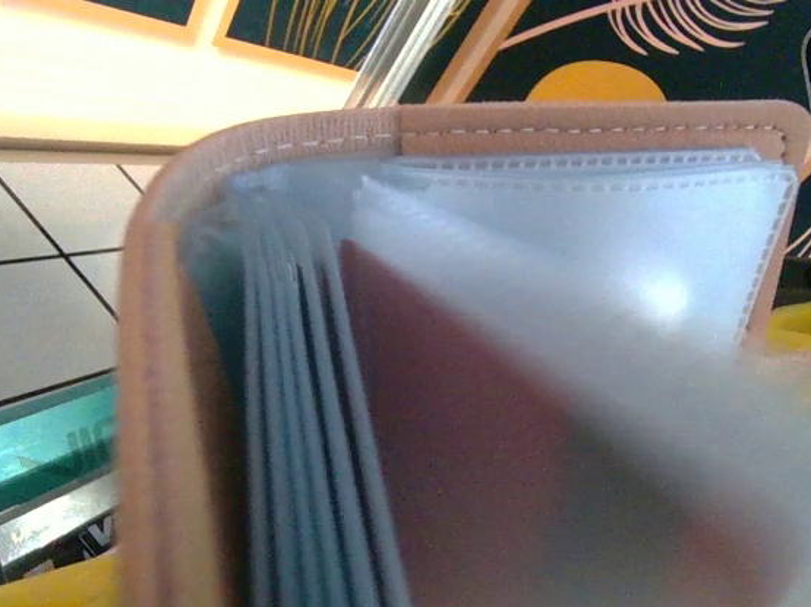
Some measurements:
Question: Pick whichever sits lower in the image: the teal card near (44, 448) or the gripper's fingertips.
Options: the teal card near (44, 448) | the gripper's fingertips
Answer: the gripper's fingertips

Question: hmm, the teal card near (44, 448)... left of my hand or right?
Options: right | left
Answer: left

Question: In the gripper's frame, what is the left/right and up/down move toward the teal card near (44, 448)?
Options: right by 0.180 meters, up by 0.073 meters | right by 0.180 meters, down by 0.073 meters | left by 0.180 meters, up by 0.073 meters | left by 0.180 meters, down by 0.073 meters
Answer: left by 0.180 meters, down by 0.073 meters

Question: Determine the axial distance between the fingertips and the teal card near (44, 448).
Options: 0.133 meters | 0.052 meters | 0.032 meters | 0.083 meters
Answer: 0.133 meters

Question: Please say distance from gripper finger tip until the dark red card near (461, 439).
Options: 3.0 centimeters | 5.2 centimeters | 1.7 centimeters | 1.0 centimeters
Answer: 3.0 centimeters

